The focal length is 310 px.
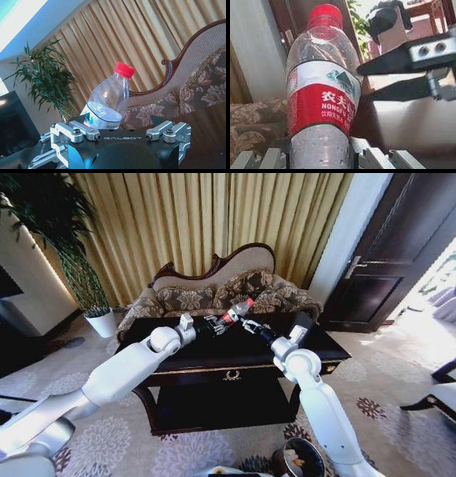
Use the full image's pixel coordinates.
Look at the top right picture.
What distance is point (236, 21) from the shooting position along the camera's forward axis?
2.239m

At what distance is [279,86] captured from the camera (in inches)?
90.17

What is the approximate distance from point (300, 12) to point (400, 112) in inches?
66.75

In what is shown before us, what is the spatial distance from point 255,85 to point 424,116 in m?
1.928

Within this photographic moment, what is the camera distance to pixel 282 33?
2.097 metres

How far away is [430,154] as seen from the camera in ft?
1.704

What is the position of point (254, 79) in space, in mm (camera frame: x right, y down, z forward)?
(-703, -40, 2374)

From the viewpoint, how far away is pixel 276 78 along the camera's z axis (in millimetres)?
2280

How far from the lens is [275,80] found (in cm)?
229.3

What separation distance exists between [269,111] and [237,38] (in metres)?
1.162

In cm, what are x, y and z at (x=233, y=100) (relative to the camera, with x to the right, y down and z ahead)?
(-101.6, 15.0, 277.2)

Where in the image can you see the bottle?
(322, 95)

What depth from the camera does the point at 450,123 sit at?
60.2cm

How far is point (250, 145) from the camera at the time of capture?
1.162m
